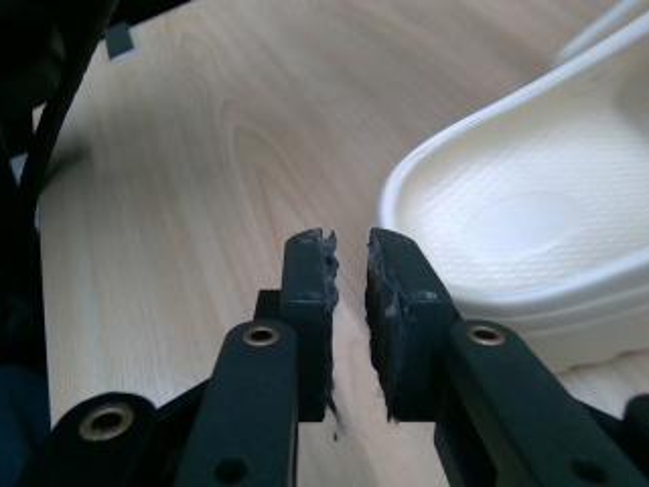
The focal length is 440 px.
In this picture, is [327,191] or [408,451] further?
[327,191]

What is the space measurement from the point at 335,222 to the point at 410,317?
0.136 m

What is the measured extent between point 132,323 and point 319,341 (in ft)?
0.493

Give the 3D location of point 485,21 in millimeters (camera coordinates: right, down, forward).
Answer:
(98, -135, 269)

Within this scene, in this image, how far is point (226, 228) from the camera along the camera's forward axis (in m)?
0.219

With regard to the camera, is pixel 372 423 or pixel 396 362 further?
pixel 372 423

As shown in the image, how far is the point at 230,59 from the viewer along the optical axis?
30.0 centimetres

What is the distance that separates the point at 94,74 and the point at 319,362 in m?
0.338

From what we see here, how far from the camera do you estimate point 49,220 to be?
248mm

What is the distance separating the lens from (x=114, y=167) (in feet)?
0.859

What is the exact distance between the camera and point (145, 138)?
271 mm

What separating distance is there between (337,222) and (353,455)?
0.100m

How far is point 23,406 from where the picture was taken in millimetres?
213

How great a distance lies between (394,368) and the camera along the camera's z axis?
0.079m

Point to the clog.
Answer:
(570, 214)

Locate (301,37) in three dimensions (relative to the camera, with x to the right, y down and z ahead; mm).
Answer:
(-16, -139, 297)

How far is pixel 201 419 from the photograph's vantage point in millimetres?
55
